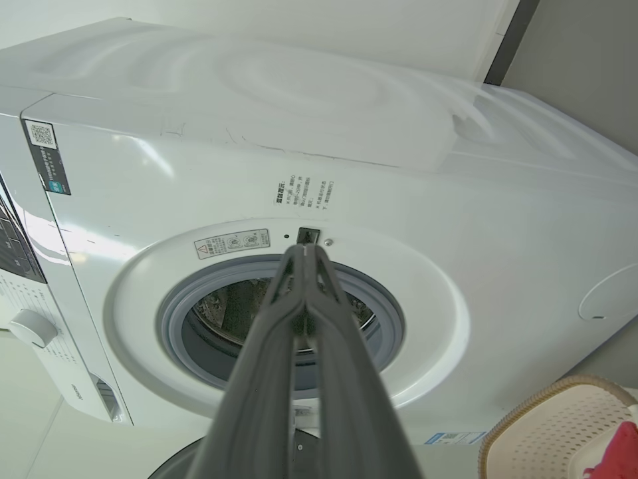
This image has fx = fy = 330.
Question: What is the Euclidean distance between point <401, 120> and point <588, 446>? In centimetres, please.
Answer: Approximately 55.3 cm

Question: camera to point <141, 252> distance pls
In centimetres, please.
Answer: Approximately 31.9 cm

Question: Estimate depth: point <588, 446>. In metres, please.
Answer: Approximately 0.489 m

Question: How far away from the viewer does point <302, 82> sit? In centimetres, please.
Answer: Approximately 44.6 cm

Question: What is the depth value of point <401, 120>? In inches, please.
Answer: Approximately 15.1 in

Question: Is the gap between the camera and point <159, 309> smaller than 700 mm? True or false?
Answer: True

